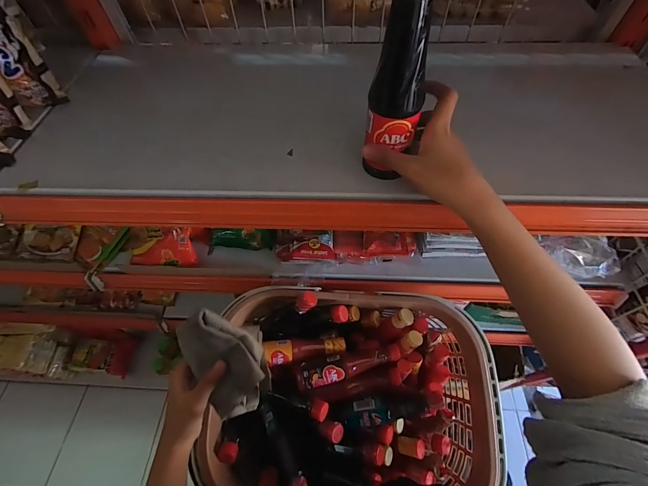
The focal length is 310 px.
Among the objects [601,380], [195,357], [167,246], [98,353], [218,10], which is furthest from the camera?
[98,353]

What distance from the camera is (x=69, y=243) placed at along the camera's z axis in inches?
21.18

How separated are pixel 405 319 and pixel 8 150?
23.31 inches

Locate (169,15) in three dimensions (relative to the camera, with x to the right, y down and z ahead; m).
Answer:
(-0.289, -0.425, 0.575)

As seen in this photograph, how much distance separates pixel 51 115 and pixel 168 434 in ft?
1.525

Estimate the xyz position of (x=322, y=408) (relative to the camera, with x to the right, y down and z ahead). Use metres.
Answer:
(-0.001, 0.228, 0.422)

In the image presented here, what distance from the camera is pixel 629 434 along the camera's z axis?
0.714ft

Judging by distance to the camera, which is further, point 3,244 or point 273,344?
point 3,244

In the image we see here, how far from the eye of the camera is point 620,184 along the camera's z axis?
359 millimetres

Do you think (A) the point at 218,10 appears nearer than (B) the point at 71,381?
Yes

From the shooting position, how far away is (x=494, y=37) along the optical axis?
53.3cm

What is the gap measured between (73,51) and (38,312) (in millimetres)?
629

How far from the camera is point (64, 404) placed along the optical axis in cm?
123.0

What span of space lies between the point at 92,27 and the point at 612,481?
2.766 ft

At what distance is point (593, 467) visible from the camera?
0.216m

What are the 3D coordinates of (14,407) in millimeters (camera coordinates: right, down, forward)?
(-1120, 599, 1115)

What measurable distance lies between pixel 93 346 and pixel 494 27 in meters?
1.355

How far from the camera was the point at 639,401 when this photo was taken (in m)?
0.229

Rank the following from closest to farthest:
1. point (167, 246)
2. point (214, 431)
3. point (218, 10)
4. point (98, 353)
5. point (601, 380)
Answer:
point (601, 380), point (214, 431), point (167, 246), point (218, 10), point (98, 353)

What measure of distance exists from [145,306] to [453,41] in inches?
34.38

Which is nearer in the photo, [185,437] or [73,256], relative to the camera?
[185,437]

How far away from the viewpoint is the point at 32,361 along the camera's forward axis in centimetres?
91.6

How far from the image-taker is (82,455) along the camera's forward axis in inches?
39.94
